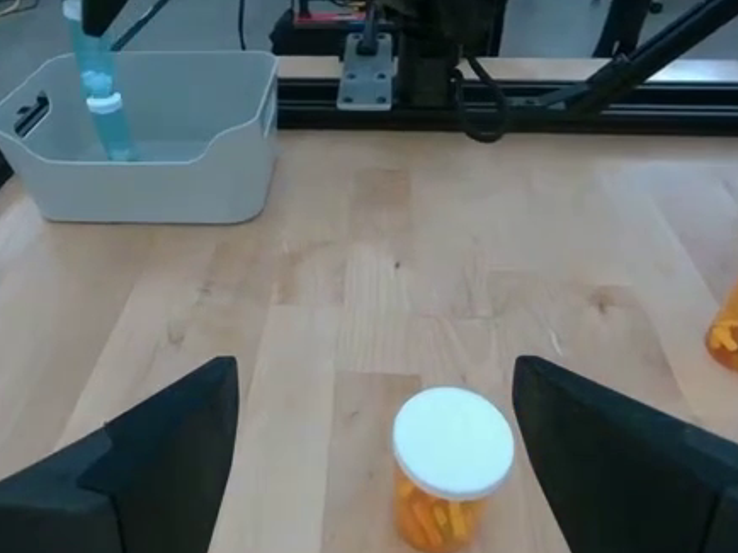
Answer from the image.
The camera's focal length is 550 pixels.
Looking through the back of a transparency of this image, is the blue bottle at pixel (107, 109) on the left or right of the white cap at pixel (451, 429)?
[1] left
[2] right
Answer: 2
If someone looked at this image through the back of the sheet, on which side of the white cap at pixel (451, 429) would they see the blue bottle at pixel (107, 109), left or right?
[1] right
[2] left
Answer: 1
